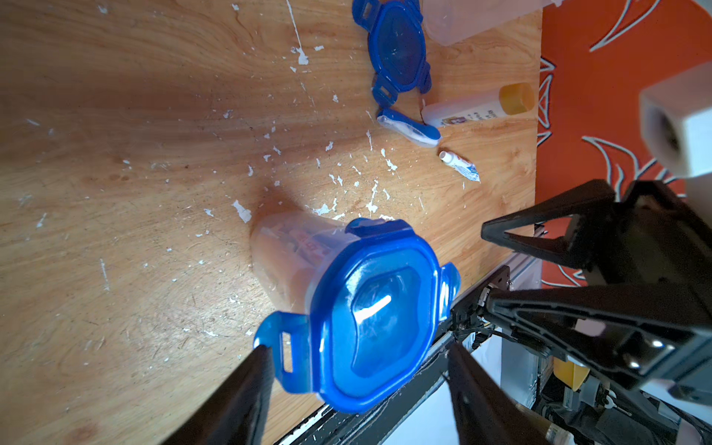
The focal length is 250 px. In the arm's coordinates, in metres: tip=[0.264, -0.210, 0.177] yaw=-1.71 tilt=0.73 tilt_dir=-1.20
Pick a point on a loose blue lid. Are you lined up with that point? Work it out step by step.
Loose blue lid: at (398, 49)
Spot straight below the gripper: (337, 336)
Offset right in the image ~ 0.167 m
Offset up in the image ~ 0.197 m
Image right, in the arm's axes = (cos(yaw), sin(yaw)) = (cos(-1.71), sin(-1.71)) = (-0.139, -0.990)
Image up, in the arm's axes = (-sin(yaw), cos(yaw)) = (0.990, -0.139)
Move = offset right * image right + offset up * image up = 0.167 * (-0.139, -0.990) + 0.197 * (0.990, -0.139) = (0.172, -0.193) m
Target = tip + move = (0.264, -0.210) + (0.172, -0.193) = (0.436, -0.403) m
Length of the move = sqrt(0.172**2 + (-0.193)**2) = 0.259 m
Lined up (within 0.02 m)? 0.259 >= 0.02, so no
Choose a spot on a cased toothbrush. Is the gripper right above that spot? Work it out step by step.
Cased toothbrush: at (407, 129)
Spot straight below the gripper: (337, 336)
Offset right in the image ~ 0.180 m
Offset up in the image ~ 0.117 m
Image right, in the arm's axes = (cos(yaw), sin(yaw)) = (cos(-1.71), sin(-1.71)) = (-0.139, -0.990)
Image up, in the arm's axes = (-sin(yaw), cos(yaw)) = (0.990, -0.139)
Move = offset right * image right + offset up * image up = 0.180 * (-0.139, -0.990) + 0.117 * (0.990, -0.139) = (0.091, -0.194) m
Target = tip + move = (0.264, -0.210) + (0.091, -0.194) = (0.355, -0.404) m
Length of the move = sqrt(0.091**2 + (-0.194)**2) = 0.214 m
Lined up (within 0.02 m)? 0.214 >= 0.02, so no
